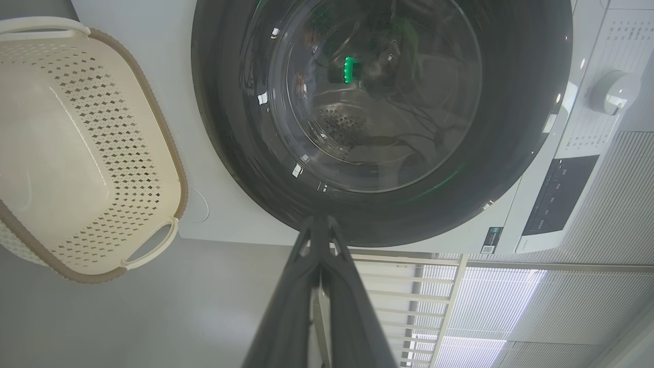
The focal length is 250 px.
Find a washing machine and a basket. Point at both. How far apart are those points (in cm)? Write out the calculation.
Washing machine: pixel (412, 116), depth ≈ 34.9 cm
Basket: pixel (94, 180), depth ≈ 40.4 cm
Gap across the image ≈ 52.0 cm
Depth gap = 40.4 − 34.9 = 5.5 cm
Distance = √(gap across the image² + depth gap²) = √(52.0² + 5.5²) = 52.3 cm
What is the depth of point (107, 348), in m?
0.406
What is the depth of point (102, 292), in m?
0.407
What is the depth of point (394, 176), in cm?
38.8
